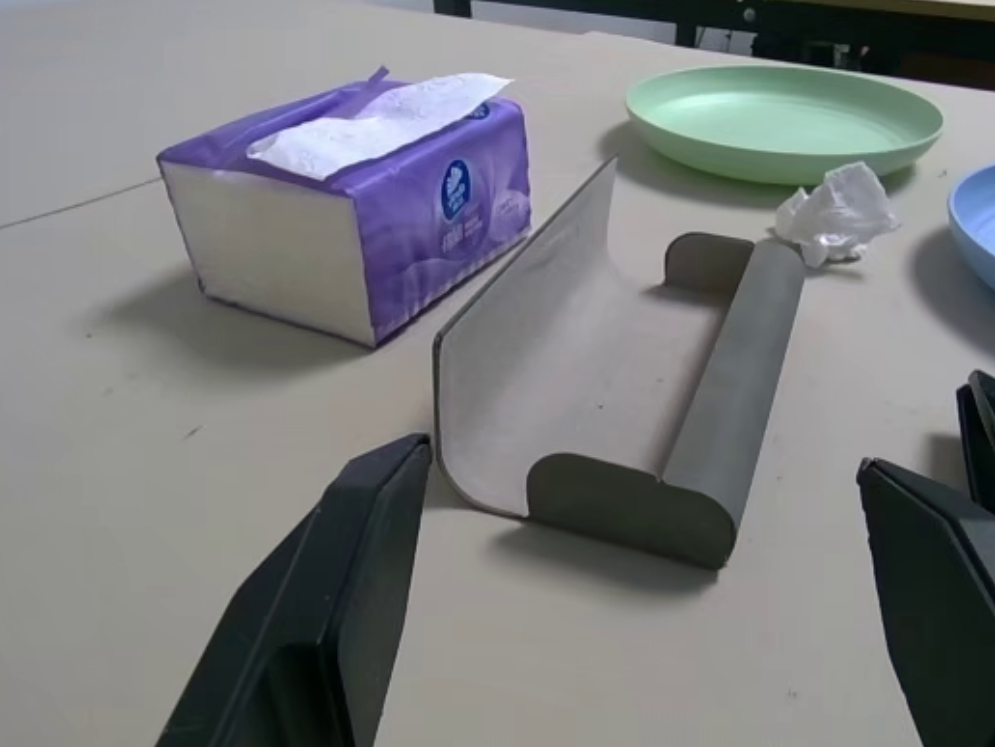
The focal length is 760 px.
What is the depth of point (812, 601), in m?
0.203
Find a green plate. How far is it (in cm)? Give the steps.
Position in the image: (766, 122)
Edges: (637, 125), (941, 125)
Size in pixels = 941 − 637 = 304 px
True size ≈ 19.4 cm
Depth = focal length × true size / size in pixels = 760 × 19.4 / 304 = 48.5 cm
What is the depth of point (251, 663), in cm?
7.5
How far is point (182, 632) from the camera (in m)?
0.192
